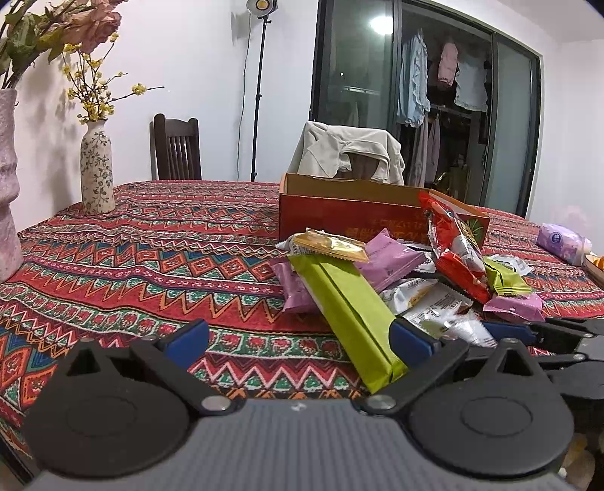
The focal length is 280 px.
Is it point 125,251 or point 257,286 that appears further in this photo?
point 125,251

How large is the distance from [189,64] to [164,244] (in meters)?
1.089

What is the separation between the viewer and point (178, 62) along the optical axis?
890 millimetres

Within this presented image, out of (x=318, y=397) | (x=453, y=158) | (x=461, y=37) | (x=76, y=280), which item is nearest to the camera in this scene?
(x=318, y=397)

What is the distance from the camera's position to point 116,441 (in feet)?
0.123

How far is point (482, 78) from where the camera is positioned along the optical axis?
2262 mm

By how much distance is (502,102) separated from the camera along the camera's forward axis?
182.1cm

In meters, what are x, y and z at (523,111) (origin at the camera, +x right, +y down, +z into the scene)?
(2.196, -1.372, 1.845)

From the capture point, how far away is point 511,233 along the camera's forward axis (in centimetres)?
57.2

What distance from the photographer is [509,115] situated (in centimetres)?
186.9

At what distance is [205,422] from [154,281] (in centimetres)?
24.2

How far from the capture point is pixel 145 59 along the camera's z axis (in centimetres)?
66.3

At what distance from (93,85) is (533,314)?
766mm

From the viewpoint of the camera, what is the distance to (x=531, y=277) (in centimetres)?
33.7

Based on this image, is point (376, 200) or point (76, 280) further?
point (376, 200)

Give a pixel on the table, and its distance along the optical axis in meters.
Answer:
(151, 264), 0.286 meters

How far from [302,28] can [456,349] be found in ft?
7.413

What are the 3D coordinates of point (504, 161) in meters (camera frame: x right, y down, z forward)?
(1.940, -0.856, 2.049)
